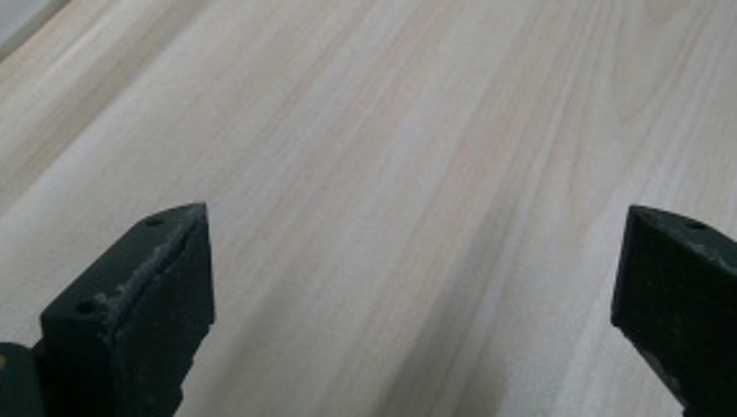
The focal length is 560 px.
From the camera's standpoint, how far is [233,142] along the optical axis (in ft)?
0.47

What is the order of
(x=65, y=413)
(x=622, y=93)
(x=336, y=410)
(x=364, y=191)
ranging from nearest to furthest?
(x=65, y=413)
(x=336, y=410)
(x=364, y=191)
(x=622, y=93)

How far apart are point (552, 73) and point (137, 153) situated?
4.64 inches

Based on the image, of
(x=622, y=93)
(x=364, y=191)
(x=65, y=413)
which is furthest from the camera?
(x=622, y=93)

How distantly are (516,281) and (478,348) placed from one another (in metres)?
0.02

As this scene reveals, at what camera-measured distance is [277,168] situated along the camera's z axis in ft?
0.46

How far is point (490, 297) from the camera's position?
13.6 centimetres

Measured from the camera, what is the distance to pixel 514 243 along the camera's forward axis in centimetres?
14.2

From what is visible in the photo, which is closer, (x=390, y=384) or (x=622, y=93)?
(x=390, y=384)

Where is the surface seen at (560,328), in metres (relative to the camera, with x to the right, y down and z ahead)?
(0.046, 0.029, 0.135)

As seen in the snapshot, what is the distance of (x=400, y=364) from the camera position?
0.13m

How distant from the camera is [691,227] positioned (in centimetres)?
8.3

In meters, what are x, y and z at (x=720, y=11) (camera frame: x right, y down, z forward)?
(0.118, -0.066, 0.185)

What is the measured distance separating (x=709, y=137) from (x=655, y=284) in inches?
4.05

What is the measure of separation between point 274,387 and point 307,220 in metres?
0.04

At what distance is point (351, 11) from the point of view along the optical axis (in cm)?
16.4

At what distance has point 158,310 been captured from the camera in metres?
0.07

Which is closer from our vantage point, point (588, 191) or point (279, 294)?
point (279, 294)

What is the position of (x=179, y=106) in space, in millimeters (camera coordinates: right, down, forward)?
(-49, -26, 144)

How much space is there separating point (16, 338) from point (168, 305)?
6.7 cm

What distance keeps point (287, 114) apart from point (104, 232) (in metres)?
0.05

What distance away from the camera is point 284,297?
5.08 inches

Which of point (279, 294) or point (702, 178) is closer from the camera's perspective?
point (279, 294)
